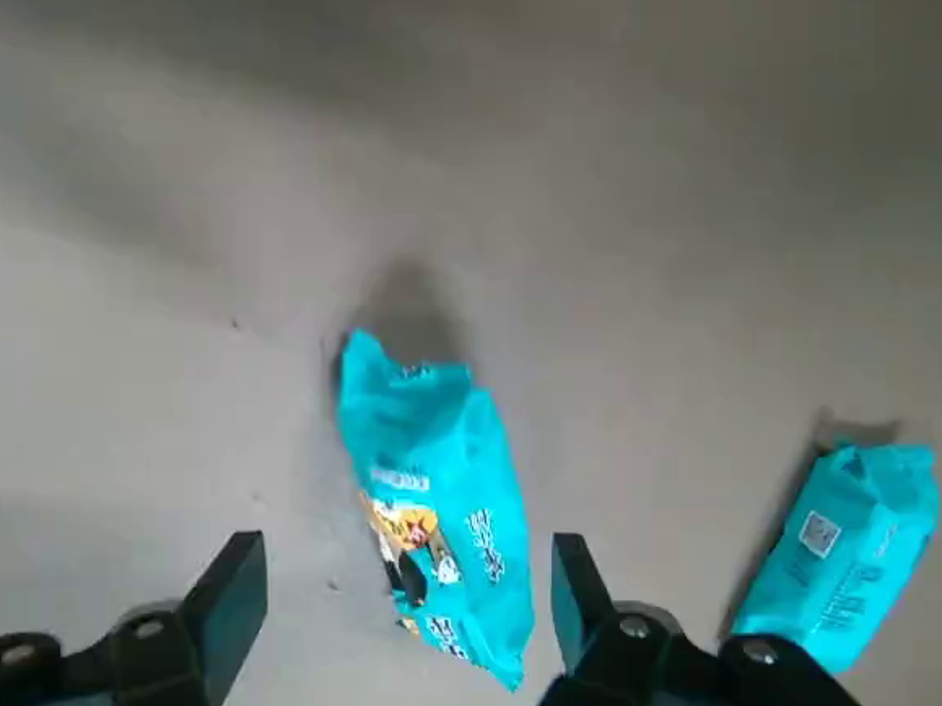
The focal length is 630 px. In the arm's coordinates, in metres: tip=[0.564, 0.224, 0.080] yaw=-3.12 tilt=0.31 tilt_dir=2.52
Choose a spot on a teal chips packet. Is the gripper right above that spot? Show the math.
Teal chips packet: pixel (436, 527)
Going straight down, the gripper lands at: (391, 488)
Gap right in the image ≈ 0.014 m
Gap up in the image ≈ -0.015 m
Image right, in the arm's axes = (cos(yaw), sin(yaw)) = (cos(-3.12), sin(-3.12)) = (-1.000, -0.022)
Image up, in the arm's axes = (-sin(yaw), cos(yaw)) = (0.022, -1.000)
Move = gap right × image right + gap up × image up = 0.014 × (-1.000, -0.022) + (-0.015) × (0.022, -1.000) = (-0.014, 0.015) m
Goal = tip + move = (0.564, 0.224) + (-0.014, 0.015) = (0.550, 0.239) m
Length of the move = √((-0.014)² + 0.015²) = 0.021 m
Lined up (within 0.02 m)? 0.021 ≥ 0.02, so no
